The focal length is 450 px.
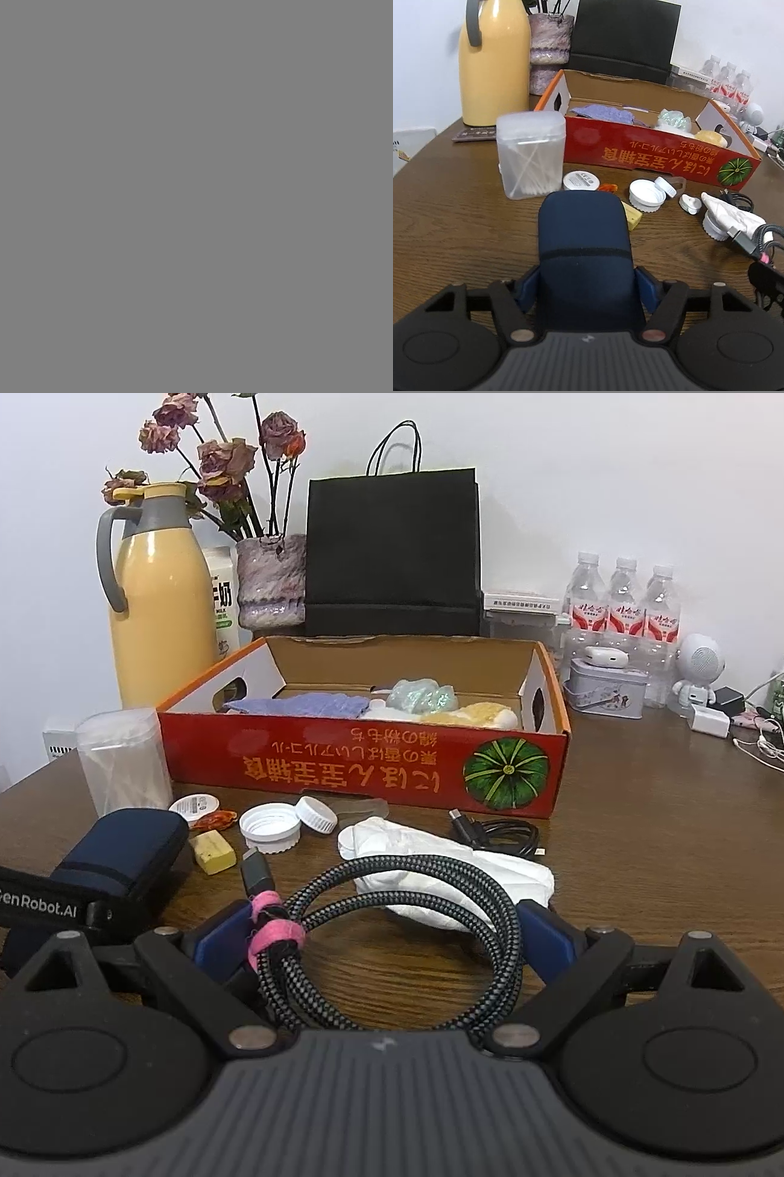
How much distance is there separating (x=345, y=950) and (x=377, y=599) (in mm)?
525

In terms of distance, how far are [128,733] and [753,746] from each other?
717 mm

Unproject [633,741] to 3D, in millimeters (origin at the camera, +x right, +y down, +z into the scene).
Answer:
(282, -53, 474)

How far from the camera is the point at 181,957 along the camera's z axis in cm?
7.5

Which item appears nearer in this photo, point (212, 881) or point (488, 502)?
point (212, 881)

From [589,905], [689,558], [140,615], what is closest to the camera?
[589,905]

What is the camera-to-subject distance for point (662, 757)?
436 mm

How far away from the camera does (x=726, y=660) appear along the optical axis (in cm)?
58.5

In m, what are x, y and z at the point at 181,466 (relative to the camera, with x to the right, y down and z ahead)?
(-0.414, -0.638, 0.659)

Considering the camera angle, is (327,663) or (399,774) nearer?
(399,774)

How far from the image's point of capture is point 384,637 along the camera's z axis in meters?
0.491

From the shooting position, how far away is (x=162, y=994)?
0.067m

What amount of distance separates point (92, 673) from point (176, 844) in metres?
0.982

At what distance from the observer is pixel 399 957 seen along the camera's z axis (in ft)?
0.670

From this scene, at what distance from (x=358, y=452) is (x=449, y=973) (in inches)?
29.84

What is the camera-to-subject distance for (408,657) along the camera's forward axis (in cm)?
50.0

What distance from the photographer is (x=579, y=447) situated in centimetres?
51.0

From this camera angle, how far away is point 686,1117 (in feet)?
0.107

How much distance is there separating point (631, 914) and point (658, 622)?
1.745ft

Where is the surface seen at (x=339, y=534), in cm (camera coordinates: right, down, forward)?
(-7.6, -36.2, 57.8)

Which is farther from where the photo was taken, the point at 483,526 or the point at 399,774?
the point at 483,526

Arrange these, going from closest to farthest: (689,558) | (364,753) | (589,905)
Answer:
(589,905) < (364,753) < (689,558)

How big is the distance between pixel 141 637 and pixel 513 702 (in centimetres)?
43.3
